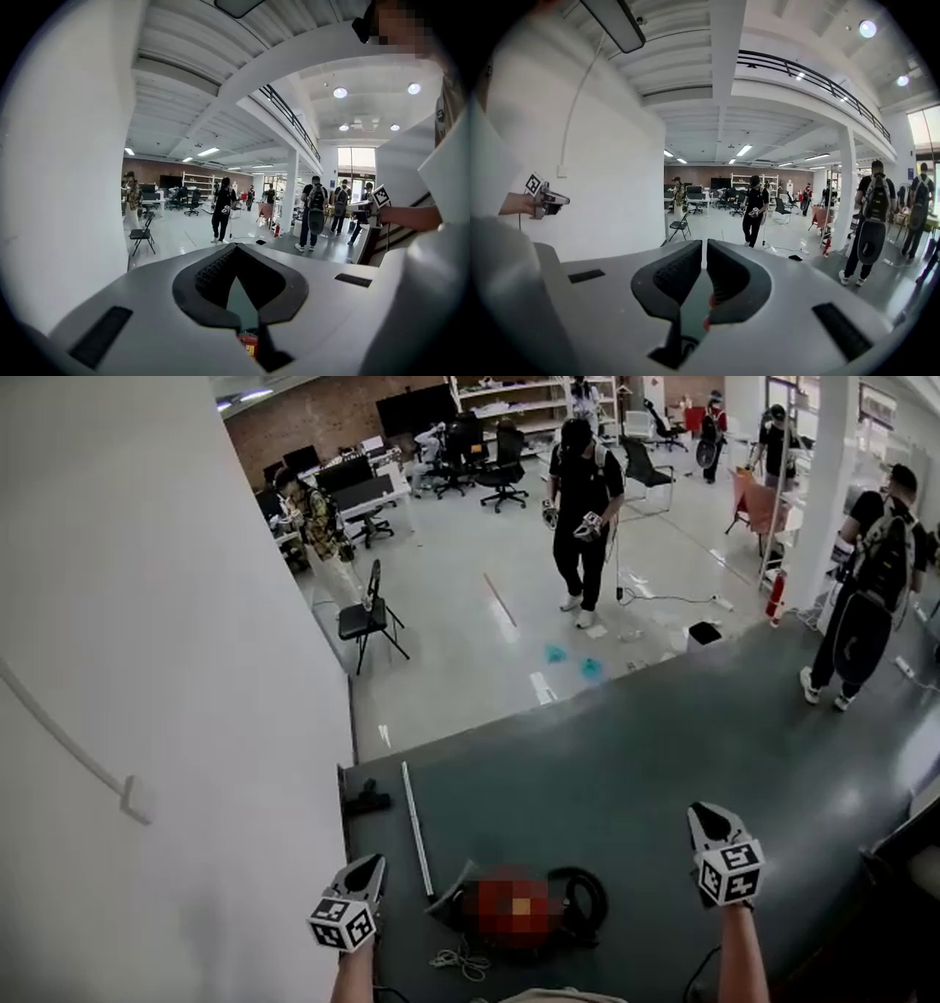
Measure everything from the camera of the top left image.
Operator: What is the distance between the camera and the surface at (153, 248)?
[A] 10.9ft [B] 6.4ft
Robot: B
Operator: The surface at (269, 91) is how far from the camera?
[A] 6.9ft [B] 3.3ft [C] 14.7ft [D] 31.1ft
Robot: A
Operator: Is distance camera to the surface at (282, 163) smaller than 20ft?
[A] No [B] Yes
Robot: B
Operator: Work out how far the surface at (287, 208) is from the camera's viewpoint.
[A] 9.8ft [B] 2.0ft [C] 0.9ft [D] 4.5ft
Robot: A
Operator: In this picture, how far from the camera is the surface at (187, 247)?
[A] 4.4ft [B] 12.7ft [C] 7.5ft [D] 21.7ft
Robot: C
